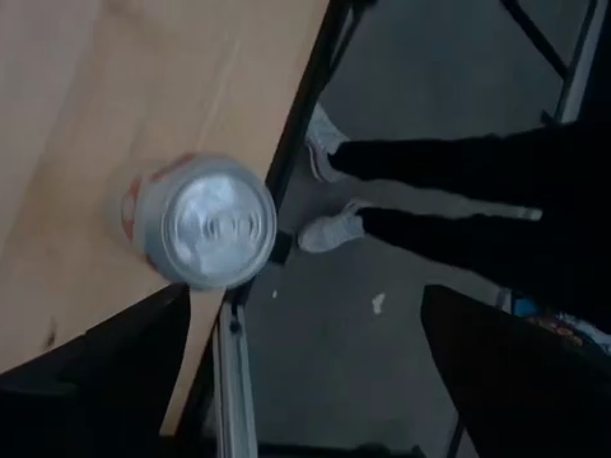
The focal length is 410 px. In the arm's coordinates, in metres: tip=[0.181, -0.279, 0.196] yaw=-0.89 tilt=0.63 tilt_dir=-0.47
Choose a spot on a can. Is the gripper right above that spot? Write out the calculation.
Can: pixel (190, 211)
Going straight down, the gripper lands at: (191, 261)
Gap right in the picture ≈ 0.001 m
Gap up in the picture ≈ 0.021 m
Picture right, in the arm's axes = (cos(yaw), sin(yaw)) = (cos(-0.89), sin(-0.89)) = (0.629, -0.777)
Picture up, in the arm's axes = (-sin(yaw), cos(yaw)) = (0.777, 0.629)
Move = gap right × picture right + gap up × picture up = 0.001 × (0.629, -0.777) + 0.021 × (0.777, 0.629) = (0.017, 0.012) m
Goal = tip + move = (0.181, -0.279) + (0.017, 0.012) = (0.198, -0.267) m
Distance to move = √(0.017² + 0.012²) = 0.021 m
Lined up (within 0.02 m)? 0.021 ≥ 0.02, so no
